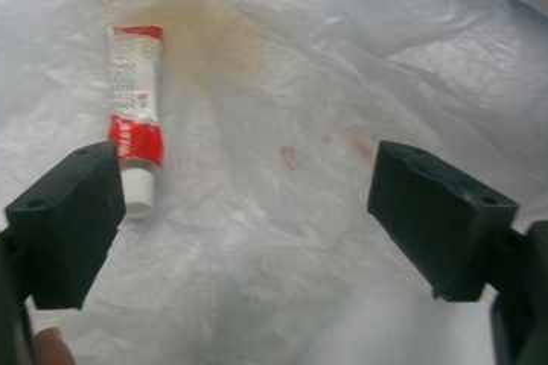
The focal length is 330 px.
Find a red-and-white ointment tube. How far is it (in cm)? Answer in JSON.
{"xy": [134, 41], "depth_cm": 18.9}
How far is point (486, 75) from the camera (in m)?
0.211
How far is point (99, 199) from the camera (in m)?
0.086
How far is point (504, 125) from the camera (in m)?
0.204
